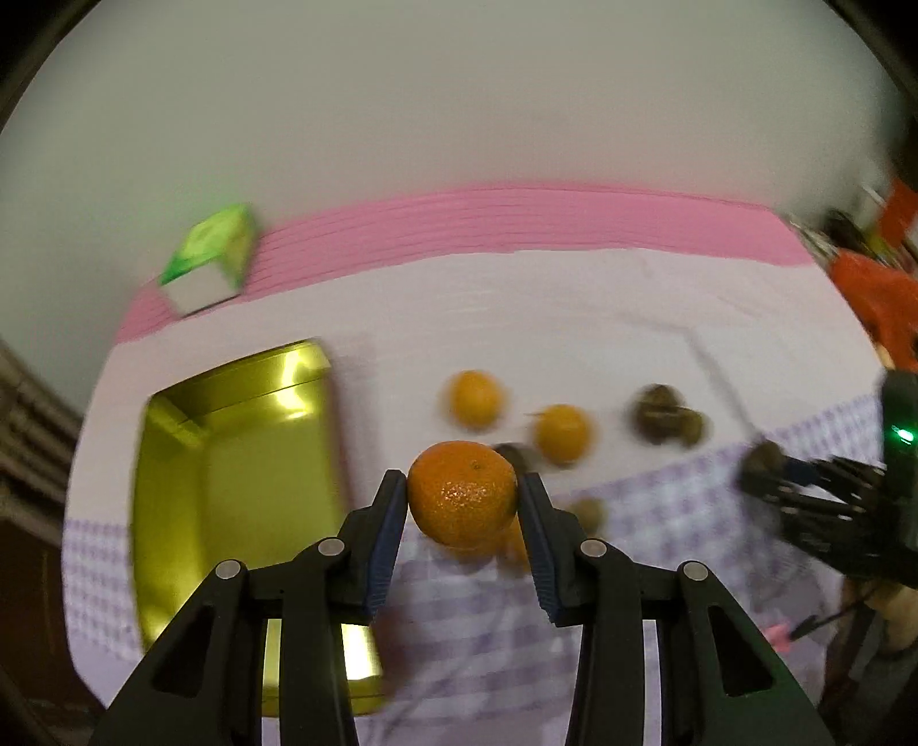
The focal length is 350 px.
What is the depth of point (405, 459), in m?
0.230
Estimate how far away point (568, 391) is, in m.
0.252
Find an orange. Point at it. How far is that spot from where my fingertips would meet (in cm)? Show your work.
Where the fingertips would meet: at (460, 480), depth: about 13.1 cm
Orange: at (460, 482), depth: about 11.0 cm
Forward = object depth - fingertip depth = 11.0 - 13.1 = -2.1 cm
Right of the fingertips: about 0.0 cm
Down from the fingertips: about -0.5 cm
Total distance = sqrt(forward^2 + right^2 + down^2) = sqrt((-2.1)^2 + 0.0^2 + (-0.5)^2) = 2.2 cm
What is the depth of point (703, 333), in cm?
27.8
